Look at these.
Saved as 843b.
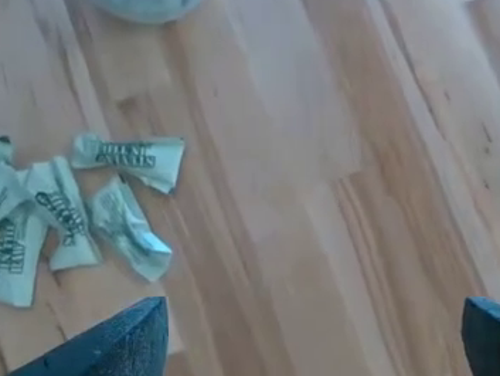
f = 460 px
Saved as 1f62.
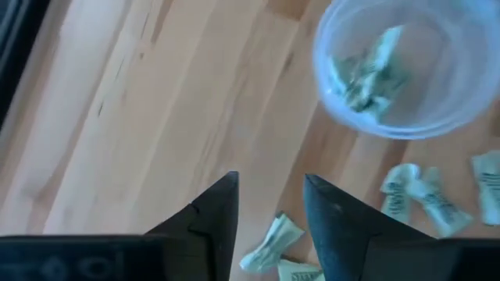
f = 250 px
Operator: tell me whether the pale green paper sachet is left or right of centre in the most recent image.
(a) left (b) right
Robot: b
